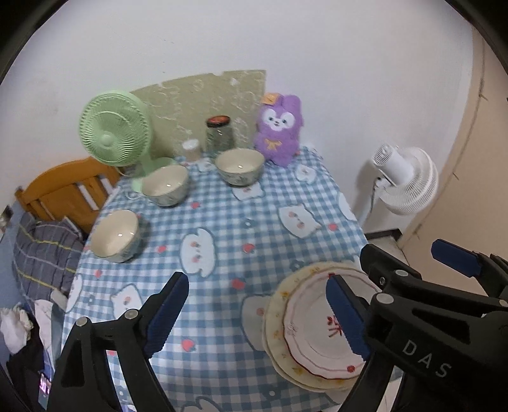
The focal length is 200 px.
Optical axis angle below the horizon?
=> ~44 degrees
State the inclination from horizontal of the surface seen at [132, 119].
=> ~88 degrees
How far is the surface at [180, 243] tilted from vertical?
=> ~90 degrees
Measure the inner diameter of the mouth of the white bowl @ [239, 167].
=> ~11.3 cm
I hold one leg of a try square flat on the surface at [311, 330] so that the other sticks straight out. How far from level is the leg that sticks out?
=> ~87 degrees
